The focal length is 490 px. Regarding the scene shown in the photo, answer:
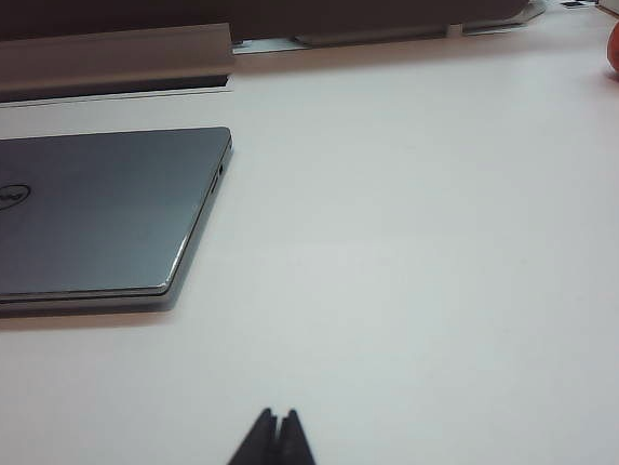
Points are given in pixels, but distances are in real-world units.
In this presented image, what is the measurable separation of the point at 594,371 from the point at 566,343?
20 millimetres

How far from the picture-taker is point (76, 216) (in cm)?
36.7

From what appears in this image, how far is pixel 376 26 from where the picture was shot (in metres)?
0.71

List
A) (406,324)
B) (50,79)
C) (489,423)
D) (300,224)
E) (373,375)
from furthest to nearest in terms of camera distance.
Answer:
1. (50,79)
2. (300,224)
3. (406,324)
4. (373,375)
5. (489,423)

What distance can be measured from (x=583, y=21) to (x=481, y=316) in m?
0.66

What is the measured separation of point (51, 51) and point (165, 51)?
0.521 ft

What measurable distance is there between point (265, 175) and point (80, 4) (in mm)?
460

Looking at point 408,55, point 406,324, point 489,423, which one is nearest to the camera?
point 489,423

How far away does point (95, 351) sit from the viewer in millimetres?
283

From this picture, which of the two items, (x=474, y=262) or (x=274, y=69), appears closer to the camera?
(x=474, y=262)

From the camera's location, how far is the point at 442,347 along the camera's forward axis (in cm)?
26.1

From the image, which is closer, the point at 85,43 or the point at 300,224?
the point at 300,224

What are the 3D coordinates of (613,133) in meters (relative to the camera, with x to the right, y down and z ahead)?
(0.275, -0.090, 0.439)

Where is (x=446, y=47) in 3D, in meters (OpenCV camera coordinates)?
(0.192, -0.259, 0.687)

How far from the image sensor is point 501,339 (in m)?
0.26

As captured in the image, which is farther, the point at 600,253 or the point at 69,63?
the point at 69,63

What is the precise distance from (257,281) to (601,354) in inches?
7.84

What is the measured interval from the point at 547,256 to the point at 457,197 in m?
0.09

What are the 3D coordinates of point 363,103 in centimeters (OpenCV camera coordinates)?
(6.0, -14.4, 54.7)

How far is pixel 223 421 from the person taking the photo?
0.24 m

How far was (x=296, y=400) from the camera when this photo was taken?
0.24 metres

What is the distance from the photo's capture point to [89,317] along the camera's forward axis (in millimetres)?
308

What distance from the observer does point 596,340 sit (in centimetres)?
25.5
